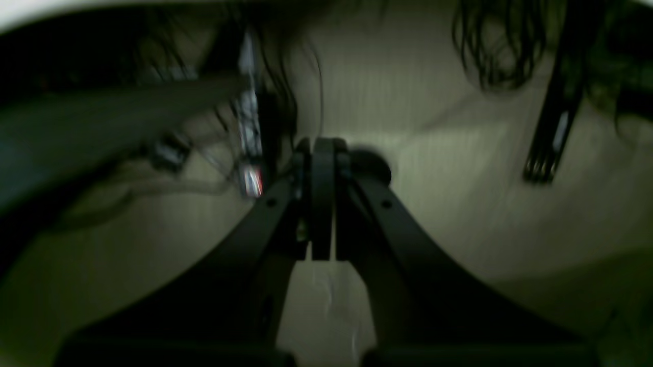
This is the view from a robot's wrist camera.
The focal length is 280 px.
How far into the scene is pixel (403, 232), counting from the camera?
2.8 inches.
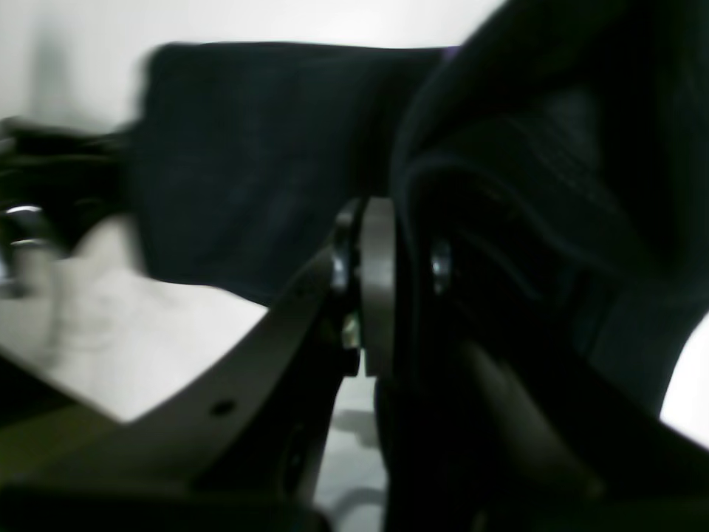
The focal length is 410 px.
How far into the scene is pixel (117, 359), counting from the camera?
12.9 inches.
